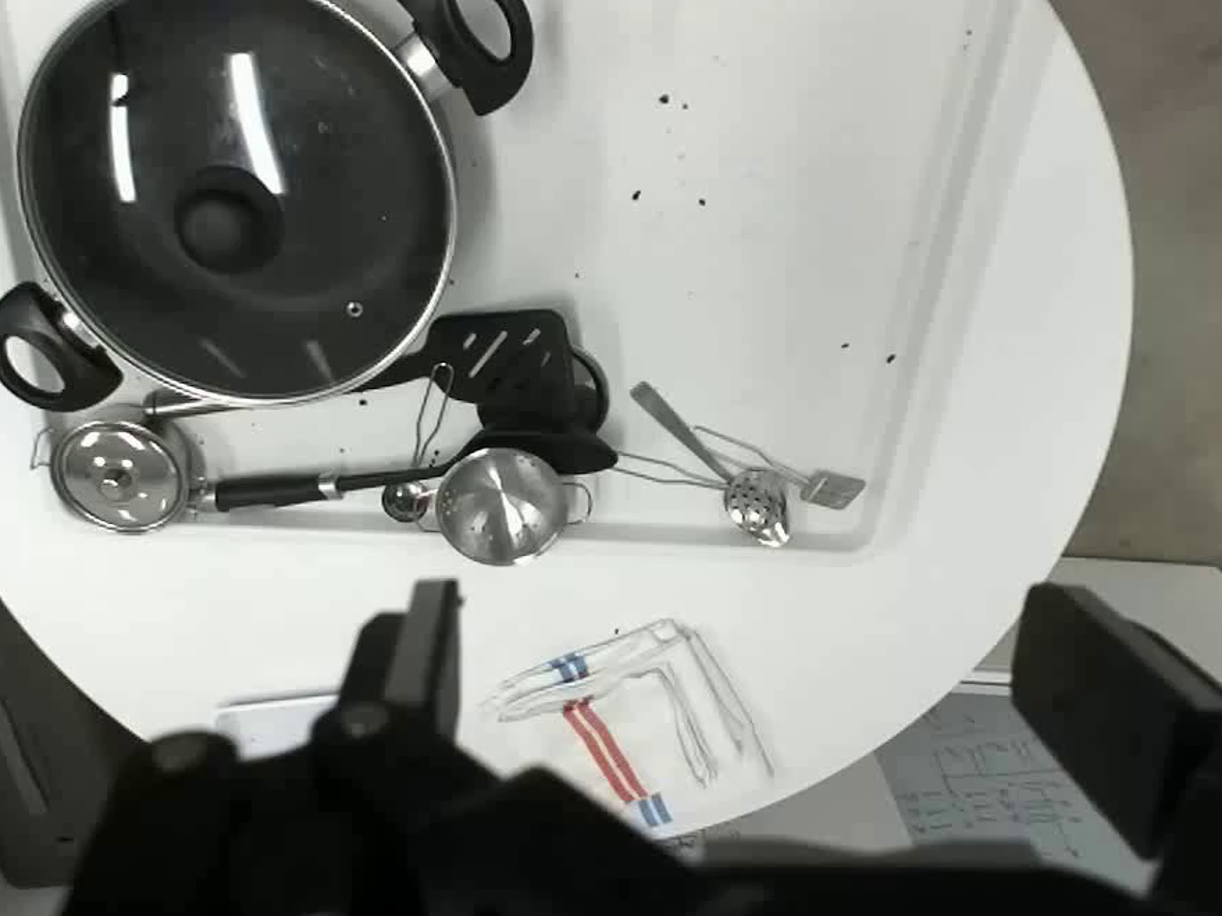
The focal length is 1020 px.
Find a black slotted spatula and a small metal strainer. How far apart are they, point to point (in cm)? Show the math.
Black slotted spatula: at (498, 355), depth ≈ 69.9 cm
Small metal strainer: at (502, 506), depth ≈ 73.0 cm
Difference across the image ≈ 10.4 cm
Depth difference = 73.0 - 69.9 = 3.1 cm
Straight-line distance = sqrt(difference across the image^2 + depth difference^2) = sqrt(10.4^2 + 3.1^2) = 10.9 cm
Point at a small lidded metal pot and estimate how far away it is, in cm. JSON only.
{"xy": [118, 477], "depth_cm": 74.8}
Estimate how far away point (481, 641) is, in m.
0.865
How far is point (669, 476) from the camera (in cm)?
78.1
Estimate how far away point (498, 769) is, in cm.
94.2
